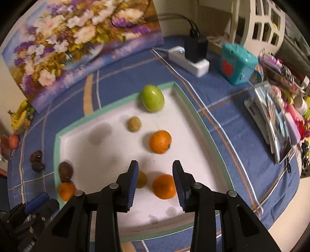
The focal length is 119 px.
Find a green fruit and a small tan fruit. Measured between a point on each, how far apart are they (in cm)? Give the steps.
Green fruit: at (153, 98), depth ~ 18.7 cm
Small tan fruit: at (134, 124), depth ~ 19.6 cm
Offset across the image ~ 5.2 cm
Depth offset = 19.6 - 18.7 = 0.9 cm
Total distance = sqrt(offset across the image**2 + depth offset**2) = sqrt(5.2**2 + 0.9**2) = 5.3 cm
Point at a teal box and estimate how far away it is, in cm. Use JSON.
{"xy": [237, 64], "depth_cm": 18.0}
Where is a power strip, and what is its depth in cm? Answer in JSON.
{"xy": [189, 63], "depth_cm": 24.1}
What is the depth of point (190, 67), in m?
0.247
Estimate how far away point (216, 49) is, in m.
0.305
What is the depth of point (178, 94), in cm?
21.5
